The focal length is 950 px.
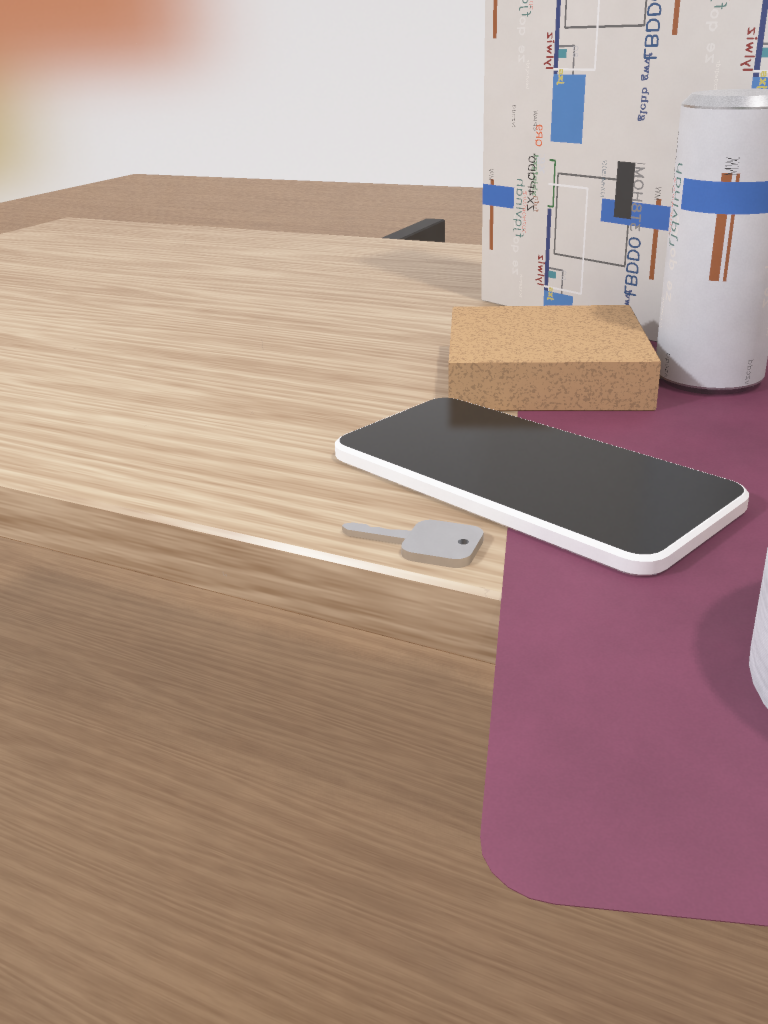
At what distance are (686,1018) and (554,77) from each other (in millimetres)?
777

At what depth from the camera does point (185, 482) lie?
0.40 m

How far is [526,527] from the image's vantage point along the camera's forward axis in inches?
13.45

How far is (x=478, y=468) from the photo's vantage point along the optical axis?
37.8cm

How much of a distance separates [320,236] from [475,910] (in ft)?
2.20

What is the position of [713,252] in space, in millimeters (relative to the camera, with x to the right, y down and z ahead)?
(150, -118, 433)

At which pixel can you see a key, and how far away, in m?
(428, 541), 0.336 m

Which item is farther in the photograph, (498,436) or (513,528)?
(498,436)

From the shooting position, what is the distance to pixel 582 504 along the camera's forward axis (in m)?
0.35

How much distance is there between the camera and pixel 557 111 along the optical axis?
0.54 meters

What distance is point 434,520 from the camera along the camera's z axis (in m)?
0.35

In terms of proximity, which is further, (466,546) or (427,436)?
(427,436)

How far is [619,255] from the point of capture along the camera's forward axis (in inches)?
21.33

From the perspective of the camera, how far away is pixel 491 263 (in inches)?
24.32

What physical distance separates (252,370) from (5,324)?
0.21 meters

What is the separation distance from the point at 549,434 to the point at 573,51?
250mm

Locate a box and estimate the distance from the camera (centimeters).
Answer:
(552, 358), 44.4 centimeters

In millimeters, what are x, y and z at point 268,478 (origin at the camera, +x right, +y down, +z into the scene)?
(-48, -14, 397)

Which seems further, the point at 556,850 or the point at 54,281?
the point at 54,281
